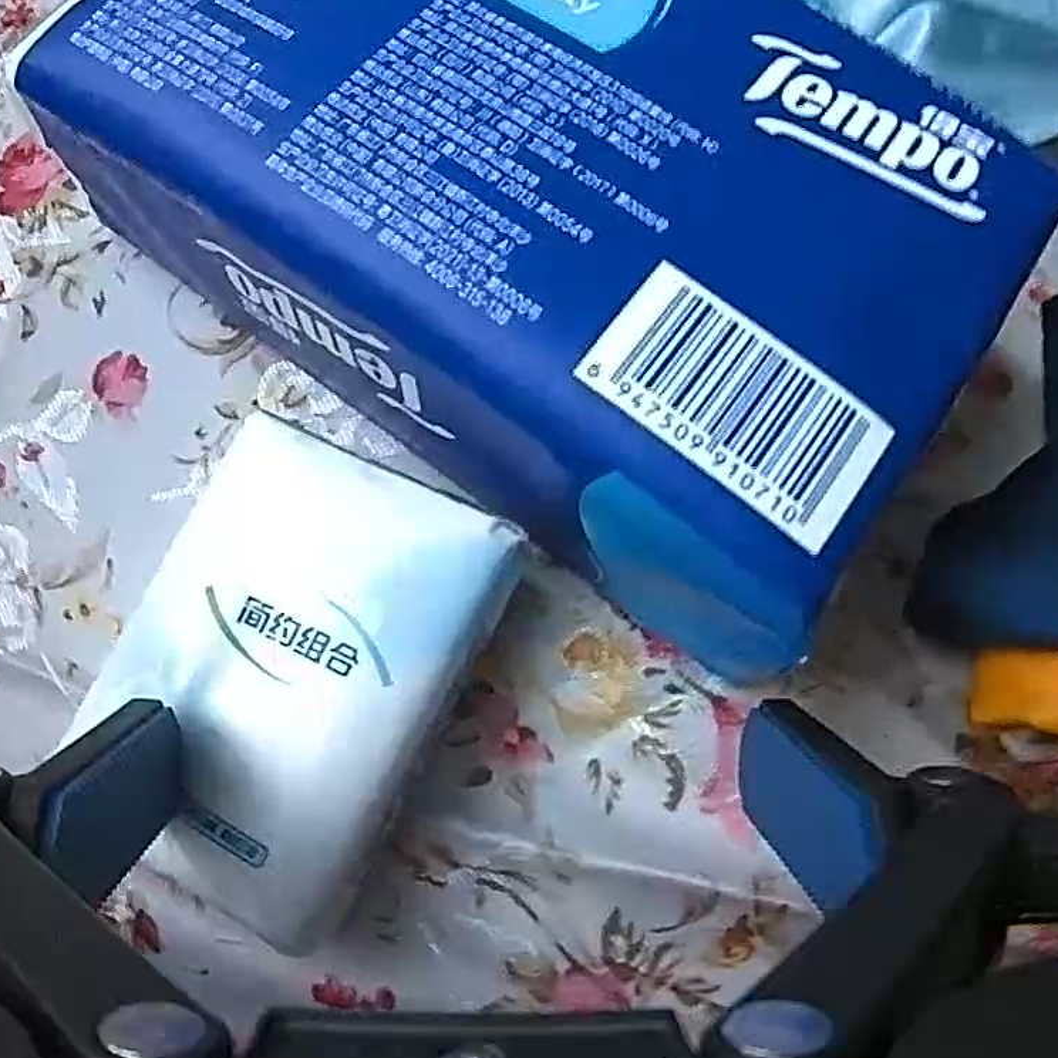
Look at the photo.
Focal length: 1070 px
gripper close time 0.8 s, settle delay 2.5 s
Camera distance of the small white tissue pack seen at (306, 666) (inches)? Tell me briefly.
About 5.7 inches from the camera.
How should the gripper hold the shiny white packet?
Gently, by its sides
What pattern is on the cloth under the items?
It has a floral print with red and pink flowers on a pale background.
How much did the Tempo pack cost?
The photo doesn't show a price, so I can't tell.
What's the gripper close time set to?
The gripper close time is 0.8 s.
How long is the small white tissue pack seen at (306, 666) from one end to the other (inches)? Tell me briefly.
2.7 inches.
